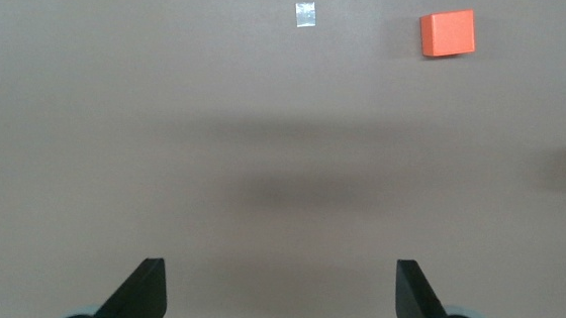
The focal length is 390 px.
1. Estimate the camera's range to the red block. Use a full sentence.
The red block sits 45.4 cm from the camera.
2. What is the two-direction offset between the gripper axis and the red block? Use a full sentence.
To face the red block head-on, the hand should translate 17.5 cm to the right and 14.1 cm up.
